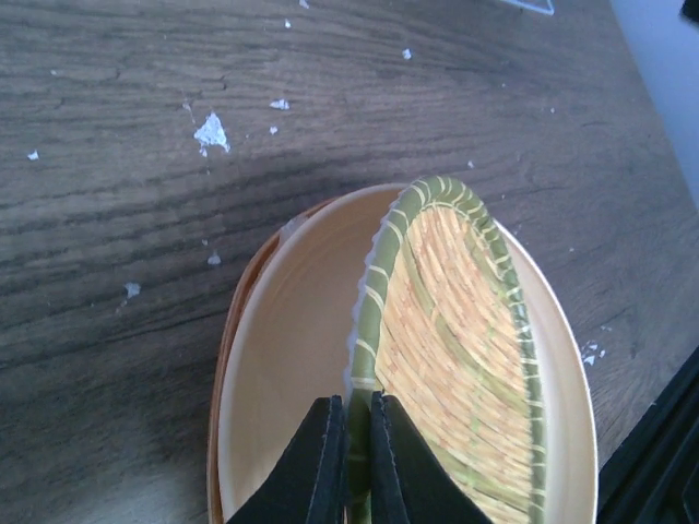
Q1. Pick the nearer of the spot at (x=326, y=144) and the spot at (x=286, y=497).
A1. The spot at (x=286, y=497).

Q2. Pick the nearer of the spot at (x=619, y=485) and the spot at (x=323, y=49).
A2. The spot at (x=323, y=49).

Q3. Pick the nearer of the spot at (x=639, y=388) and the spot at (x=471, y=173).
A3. The spot at (x=471, y=173).

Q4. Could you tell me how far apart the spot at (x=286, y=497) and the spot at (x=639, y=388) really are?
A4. 38.4 cm.

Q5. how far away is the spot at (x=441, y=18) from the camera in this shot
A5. 32.3 cm.

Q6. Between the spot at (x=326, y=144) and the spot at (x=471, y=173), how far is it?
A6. 11.5 cm.

